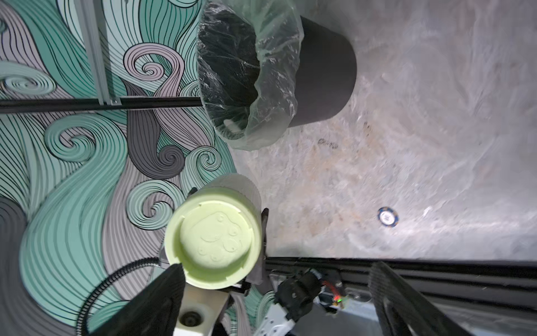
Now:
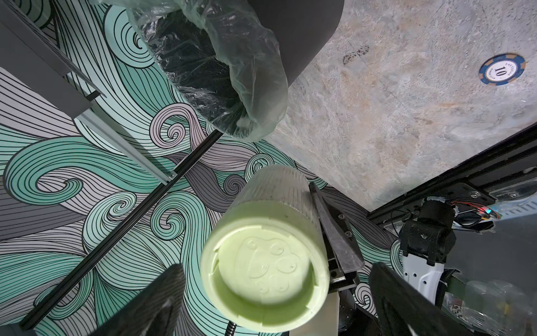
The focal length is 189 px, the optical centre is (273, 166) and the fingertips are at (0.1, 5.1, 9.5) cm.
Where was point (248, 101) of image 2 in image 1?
[253, 124]
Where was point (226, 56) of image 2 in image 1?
[261, 90]
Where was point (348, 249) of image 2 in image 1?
[259, 266]
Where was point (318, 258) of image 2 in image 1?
[256, 253]
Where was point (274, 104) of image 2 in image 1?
[266, 137]
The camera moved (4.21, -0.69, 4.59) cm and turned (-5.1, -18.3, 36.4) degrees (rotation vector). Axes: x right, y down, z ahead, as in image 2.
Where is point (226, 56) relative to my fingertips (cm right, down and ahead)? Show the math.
In image 1: (261, 90)
Lens distortion: small, but non-square pixels can throw off triangulation
Depth ≈ 17.2 cm
Right of the camera ≈ -4.3 cm
Down from the camera ≈ -9.3 cm
From the fingertips = (right, down, depth) - fingertips = (-4.3, -9.3, 17.2) - (0.1, 5.1, 9.5) = (-4.4, -14.4, 7.7) cm
Would the fingertips close on that exact spot? no
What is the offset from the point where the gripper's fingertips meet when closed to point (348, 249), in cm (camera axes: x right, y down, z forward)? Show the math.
In image 1: (259, 266)
Lens distortion: small, but non-square pixels can throw off triangulation
Depth ≈ 16.9 cm
Right of the camera ≈ 6.8 cm
Down from the camera ≈ 7.0 cm
From the fingertips = (right, down, depth) - fingertips = (6.8, 7.0, 16.9) - (0.1, 5.1, 9.5) = (6.7, 1.9, 7.4) cm
Would the fingertips close on that exact spot? no
